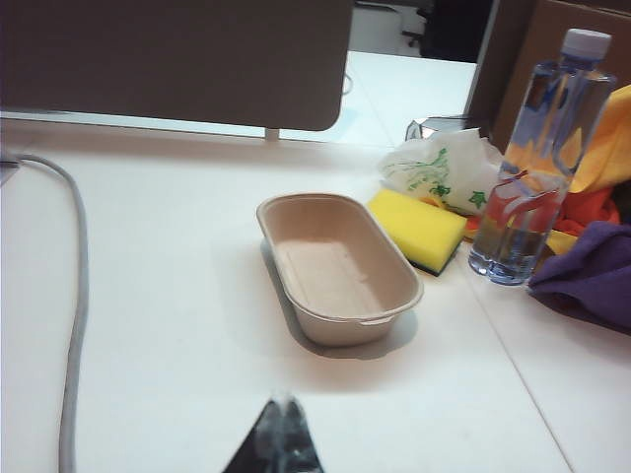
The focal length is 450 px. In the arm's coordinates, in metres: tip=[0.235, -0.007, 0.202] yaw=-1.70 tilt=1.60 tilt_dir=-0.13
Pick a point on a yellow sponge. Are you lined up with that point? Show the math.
Yellow sponge: at (419, 230)
Going straight down, the gripper lands: below the image
Gap right in the image: about 0.109 m
Gap up in the image: about 0.337 m
Image right, in the arm's axes = (cos(yaw), sin(yaw)) = (cos(-1.70), sin(-1.70)) = (-0.129, -0.992)
Image up, in the arm's axes = (-sin(yaw), cos(yaw)) = (0.992, -0.129)
Move = gap right * image right + gap up * image up = 0.109 * (-0.129, -0.992) + 0.337 * (0.992, -0.129) = (0.320, -0.152) m
New position = tip + move = (0.235, -0.007) + (0.320, -0.152) = (0.555, -0.159) m
Distance to move = sqrt(0.320^2 + (-0.152)^2) = 0.354 m
Lined up (within 0.02 m)? 0.354 >= 0.02, so no
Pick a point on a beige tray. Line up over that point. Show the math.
Beige tray: at (335, 267)
Going straight down, the gripper lands: below the image
Gap right in the image: about 0.025 m
Gap up in the image: about 0.304 m
Image right, in the arm's axes = (cos(yaw), sin(yaw)) = (cos(-1.70), sin(-1.70)) = (-0.129, -0.992)
Image up, in the arm's axes = (-sin(yaw), cos(yaw)) = (0.992, -0.129)
Move = gap right * image right + gap up * image up = 0.025 * (-0.129, -0.992) + 0.304 * (0.992, -0.129) = (0.298, -0.064) m
New position = tip + move = (0.235, -0.007) + (0.298, -0.064) = (0.533, -0.071) m
Distance to move = sqrt(0.298^2 + (-0.064)^2) = 0.305 m
Lined up before the move (within 0.02 m)? 0.305 >= 0.02, so no
